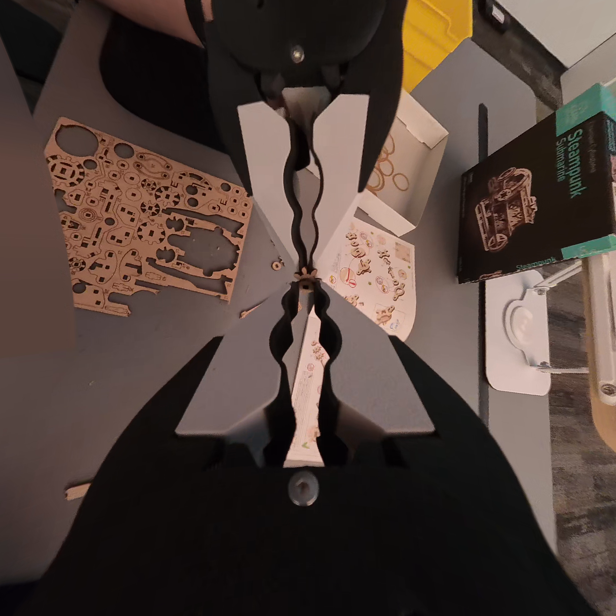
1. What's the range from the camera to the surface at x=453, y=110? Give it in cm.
46.2 centimetres or so.
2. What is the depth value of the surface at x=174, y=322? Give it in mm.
It's roughly 250 millimetres from the lens.
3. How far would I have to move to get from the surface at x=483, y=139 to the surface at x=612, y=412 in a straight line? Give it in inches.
My estimate is 18.8 inches.
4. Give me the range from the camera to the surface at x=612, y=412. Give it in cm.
Its depth is about 27.4 centimetres.
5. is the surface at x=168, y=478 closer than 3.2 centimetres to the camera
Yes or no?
no
